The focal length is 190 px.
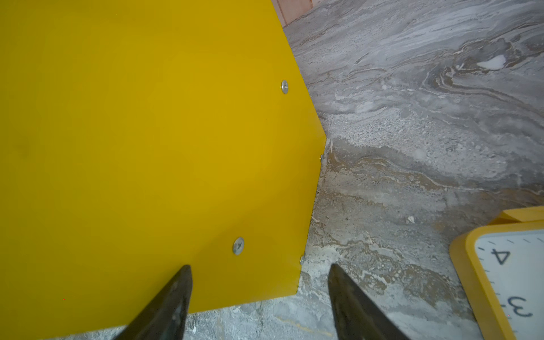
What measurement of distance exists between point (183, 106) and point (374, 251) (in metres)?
0.227

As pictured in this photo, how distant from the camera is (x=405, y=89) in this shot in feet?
0.844

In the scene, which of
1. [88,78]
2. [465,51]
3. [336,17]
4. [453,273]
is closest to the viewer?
[88,78]

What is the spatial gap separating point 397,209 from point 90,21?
0.884ft

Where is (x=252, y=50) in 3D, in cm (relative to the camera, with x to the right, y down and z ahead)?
(-0.6, -7.5, 13.0)

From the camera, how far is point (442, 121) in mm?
221

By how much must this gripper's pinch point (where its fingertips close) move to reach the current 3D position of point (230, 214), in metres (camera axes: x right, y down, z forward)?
(-0.020, -0.023, 0.027)

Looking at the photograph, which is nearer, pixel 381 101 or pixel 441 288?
pixel 441 288

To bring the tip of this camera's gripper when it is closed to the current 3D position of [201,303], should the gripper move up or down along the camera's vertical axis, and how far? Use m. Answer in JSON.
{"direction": "down", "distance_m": 0.021}

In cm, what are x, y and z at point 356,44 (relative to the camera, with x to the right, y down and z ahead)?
(16.7, -20.1, 33.2)

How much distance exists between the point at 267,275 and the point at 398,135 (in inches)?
8.76

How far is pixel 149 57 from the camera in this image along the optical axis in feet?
0.252

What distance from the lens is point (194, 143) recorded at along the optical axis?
97 mm

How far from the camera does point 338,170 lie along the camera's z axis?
0.856 feet

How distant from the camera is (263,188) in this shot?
0.502 feet

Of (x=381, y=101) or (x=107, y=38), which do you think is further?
(x=381, y=101)

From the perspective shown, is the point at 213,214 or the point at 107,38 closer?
the point at 107,38

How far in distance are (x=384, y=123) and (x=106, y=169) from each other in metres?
0.294

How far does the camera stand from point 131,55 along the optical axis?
0.234 feet

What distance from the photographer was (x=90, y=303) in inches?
2.57

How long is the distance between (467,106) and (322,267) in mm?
238

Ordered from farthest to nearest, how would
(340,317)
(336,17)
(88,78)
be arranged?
(336,17), (340,317), (88,78)

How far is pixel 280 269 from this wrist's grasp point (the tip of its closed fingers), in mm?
103

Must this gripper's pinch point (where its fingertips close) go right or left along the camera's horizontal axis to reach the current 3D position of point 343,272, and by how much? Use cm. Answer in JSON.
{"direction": "right", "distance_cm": 3.6}

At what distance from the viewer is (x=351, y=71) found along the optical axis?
31.4 cm

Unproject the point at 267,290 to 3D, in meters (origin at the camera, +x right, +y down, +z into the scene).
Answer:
(0.006, 0.102, 0.169)

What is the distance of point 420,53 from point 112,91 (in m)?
0.363
